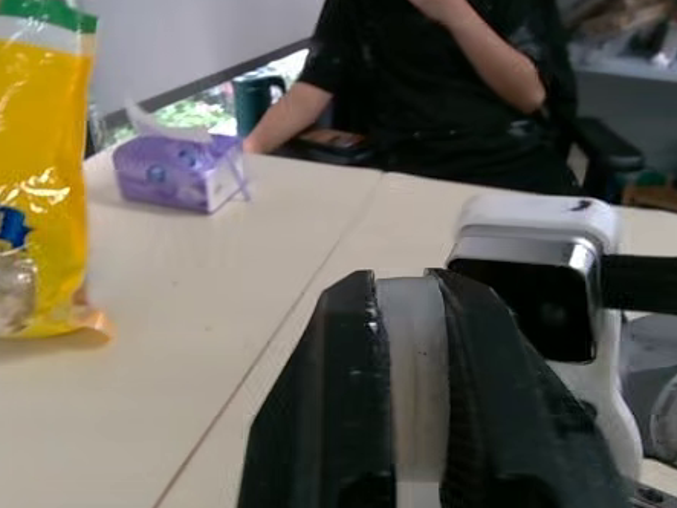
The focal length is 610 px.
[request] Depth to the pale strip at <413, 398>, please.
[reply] 0.079 metres
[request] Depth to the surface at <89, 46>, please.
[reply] 0.491 metres
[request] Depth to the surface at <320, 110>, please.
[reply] 1.232 metres
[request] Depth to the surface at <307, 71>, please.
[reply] 1.258 metres
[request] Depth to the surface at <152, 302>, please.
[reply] 0.511 metres
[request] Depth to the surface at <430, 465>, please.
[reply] 0.079 metres
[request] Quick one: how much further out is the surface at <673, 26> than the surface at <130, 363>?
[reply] 0.908 metres
